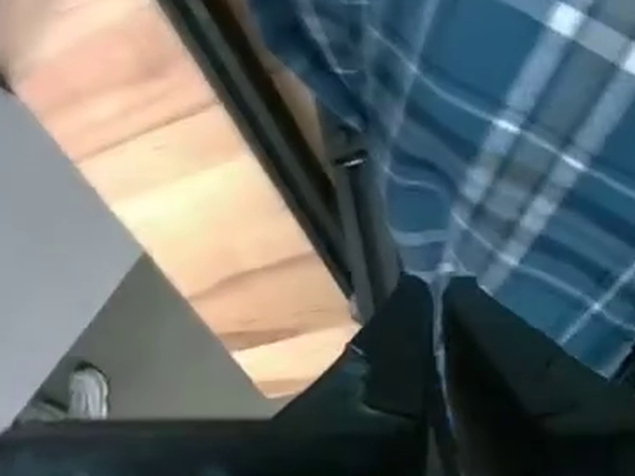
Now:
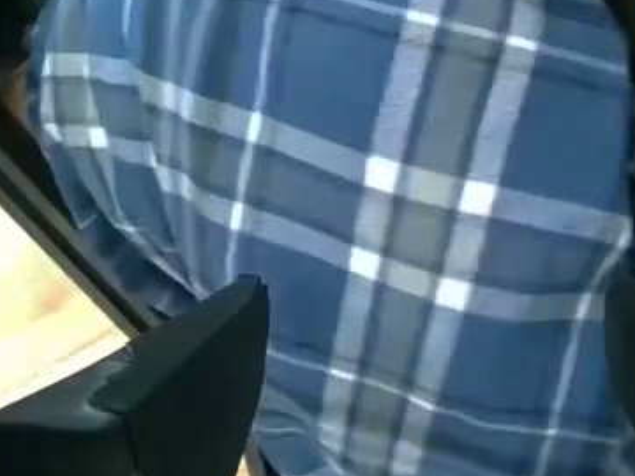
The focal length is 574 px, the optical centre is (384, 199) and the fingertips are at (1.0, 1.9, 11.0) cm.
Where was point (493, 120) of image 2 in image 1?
out of view
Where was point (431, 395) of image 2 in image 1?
[585, 157]
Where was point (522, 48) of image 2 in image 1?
out of view
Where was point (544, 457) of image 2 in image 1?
out of view
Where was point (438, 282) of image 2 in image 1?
[630, 48]
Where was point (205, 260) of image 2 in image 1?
[399, 4]
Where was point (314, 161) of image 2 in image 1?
out of view
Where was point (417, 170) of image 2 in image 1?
out of view
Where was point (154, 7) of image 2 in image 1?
out of view
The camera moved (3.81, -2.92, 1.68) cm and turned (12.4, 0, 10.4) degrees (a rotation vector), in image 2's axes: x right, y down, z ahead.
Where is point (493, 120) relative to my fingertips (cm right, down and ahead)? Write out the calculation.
Match in image 1: out of view, so can't triangulate
Estimated depth ≈ 10.6 cm
Right of the camera = (x − centre x) × depth ÷ focal length = (493 − 384) × 10.6 ÷ 574 = 2.0 cm
Down from the camera = (y − centre y) × depth ÷ focal length = (120 − 199) × 10.6 ÷ 574 = -1.5 cm
Offset = (right, down, depth) − fingertips = (2.0, -1.5, 10.6) − (1.0, 1.9, 11.0) = (1.0, -3.4, -0.4) cm
If I closed now, would that point be between the fingertips? no
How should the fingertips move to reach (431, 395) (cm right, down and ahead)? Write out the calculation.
Match in image 1: (585, 157)
Lens distortion: small
With the camera's turn undone = (585, 157) rotated by (-12.4, 0, -10.4) degrees = (586, 245)
Parallax in x = 586 − 431 = 155 px
Pixels from centre = 586 − 384 = 202 px
Depth = (focal length × move right − pixels from centre × move ahead) ÷ parallax = (574 × 3.81 − 202 × 1.68) ÷ 155 = (2186.94 − 339.36) ÷ 155 = 1847.58 ÷ 155 = 11.9 cm
Right of the camera = (x − centre x) × depth ÷ focal length = (431 − 384) × 11.9 ÷ 574 = 1.0 cm
Down from the camera = (y − centre y) × depth ÷ focal length = (395 − 199) × 11.9 ÷ 574 = 4.1 cm
Offset = (right, down, depth) − fingertips = (1.0, 4.1, 11.9) − (1.0, 1.9, 11.0) = (0.0, 2.2, 0.9) cm
If I closed now, would that point be between the fingertips? no
